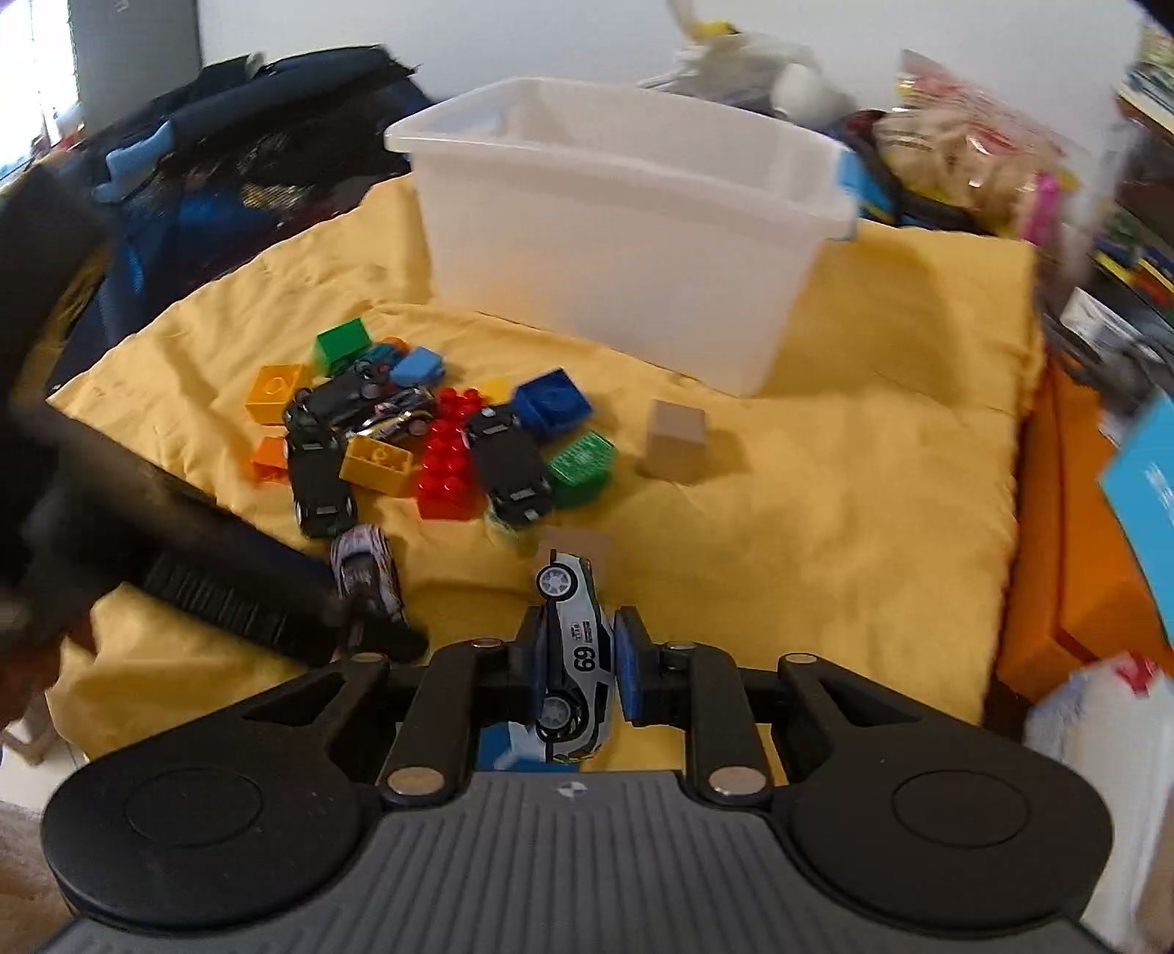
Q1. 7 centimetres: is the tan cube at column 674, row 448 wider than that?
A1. Nope

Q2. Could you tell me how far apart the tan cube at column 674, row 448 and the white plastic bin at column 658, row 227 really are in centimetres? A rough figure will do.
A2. 11 centimetres

